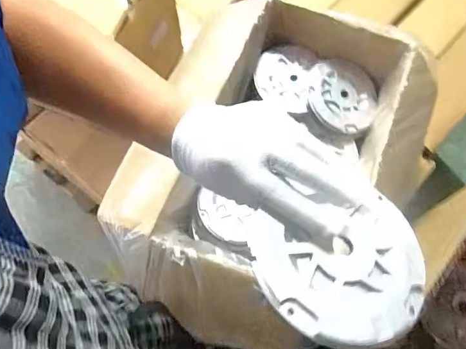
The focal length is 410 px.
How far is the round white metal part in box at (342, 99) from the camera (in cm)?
73.9
